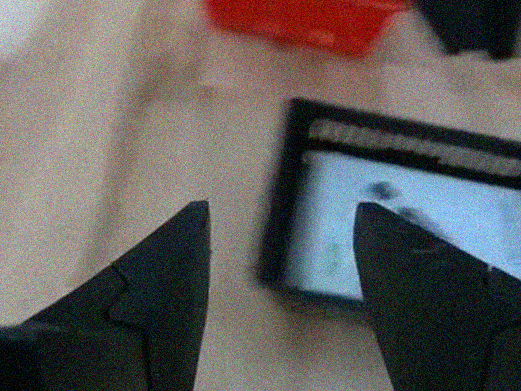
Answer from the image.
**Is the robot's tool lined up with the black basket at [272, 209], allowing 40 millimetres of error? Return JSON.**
{"estimate": false}

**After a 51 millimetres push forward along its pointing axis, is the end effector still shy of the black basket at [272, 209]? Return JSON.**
{"estimate": true}

